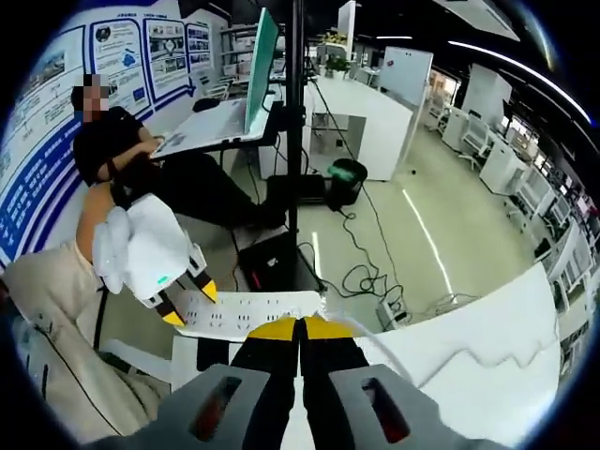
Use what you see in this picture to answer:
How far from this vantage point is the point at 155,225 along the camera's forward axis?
12.4 cm

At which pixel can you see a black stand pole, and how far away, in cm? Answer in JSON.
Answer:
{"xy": [295, 122], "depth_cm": 47.1}

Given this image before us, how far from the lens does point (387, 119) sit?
4.116ft

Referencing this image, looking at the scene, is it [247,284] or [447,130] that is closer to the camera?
[247,284]

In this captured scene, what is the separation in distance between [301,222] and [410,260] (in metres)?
0.824

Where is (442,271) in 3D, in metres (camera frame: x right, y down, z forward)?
(1.036, 0.316, 1.140)

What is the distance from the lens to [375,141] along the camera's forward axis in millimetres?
1416

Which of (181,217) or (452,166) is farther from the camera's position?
(452,166)

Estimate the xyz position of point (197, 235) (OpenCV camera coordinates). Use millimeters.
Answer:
(-747, 57, 1310)

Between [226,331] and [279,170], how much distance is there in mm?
1548

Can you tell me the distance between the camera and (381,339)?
24.1 cm

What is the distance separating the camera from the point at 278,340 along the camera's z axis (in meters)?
0.077

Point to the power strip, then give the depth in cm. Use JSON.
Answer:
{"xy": [248, 314], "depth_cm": 25.4}

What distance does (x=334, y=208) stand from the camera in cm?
150.0

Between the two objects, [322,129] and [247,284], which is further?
[322,129]

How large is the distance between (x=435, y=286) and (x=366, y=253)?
1.846 ft

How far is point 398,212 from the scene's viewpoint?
1.505 m

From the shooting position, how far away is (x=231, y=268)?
1152 millimetres

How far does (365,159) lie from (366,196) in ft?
1.048

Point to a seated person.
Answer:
[122, 150]
